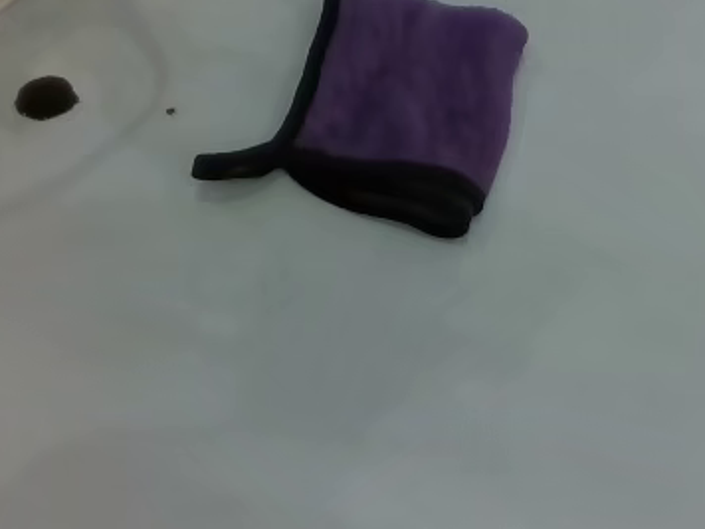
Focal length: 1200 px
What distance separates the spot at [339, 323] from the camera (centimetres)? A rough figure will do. around 52 cm
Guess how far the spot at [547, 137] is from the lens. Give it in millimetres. around 581 mm
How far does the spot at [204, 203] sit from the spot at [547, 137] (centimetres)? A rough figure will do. around 17 cm
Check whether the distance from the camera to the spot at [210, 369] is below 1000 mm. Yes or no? yes
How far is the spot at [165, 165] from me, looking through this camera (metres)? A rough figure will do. around 0.57 m
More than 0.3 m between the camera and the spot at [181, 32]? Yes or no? yes
